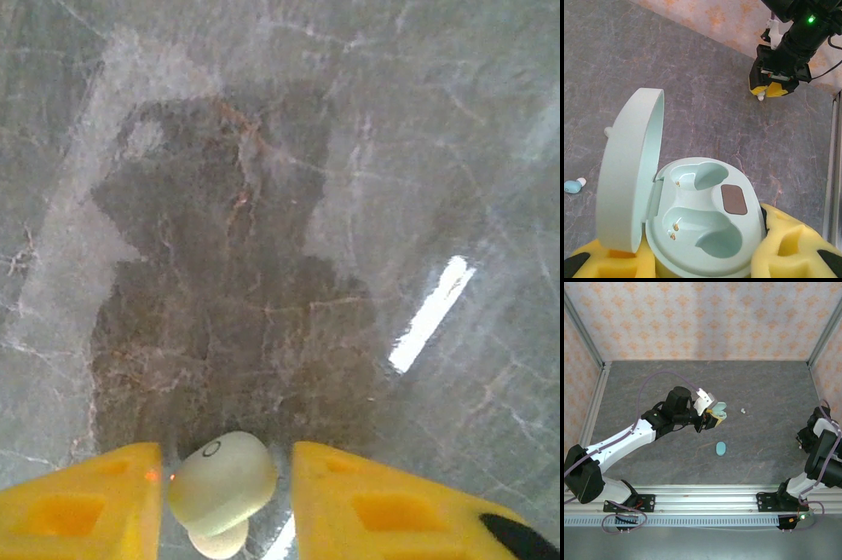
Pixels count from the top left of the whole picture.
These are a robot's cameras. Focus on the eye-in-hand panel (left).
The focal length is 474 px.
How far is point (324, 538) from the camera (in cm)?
6.6
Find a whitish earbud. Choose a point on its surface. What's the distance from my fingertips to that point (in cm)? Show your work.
Where the fingertips would meet: at (228, 463), depth ≈ 9.3 cm
Whitish earbud: at (219, 483), depth ≈ 8.6 cm
Ahead = object depth - fingertip depth = 8.6 - 9.3 = -0.7 cm
Right of the fingertips ≈ -0.2 cm
Down from the fingertips ≈ 0.1 cm
Straight-line distance = sqrt(ahead^2 + right^2 + down^2) = sqrt((-0.7)^2 + (-0.2)^2 + 0.1^2) = 0.7 cm
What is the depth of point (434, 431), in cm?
9.4
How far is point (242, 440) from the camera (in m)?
0.091
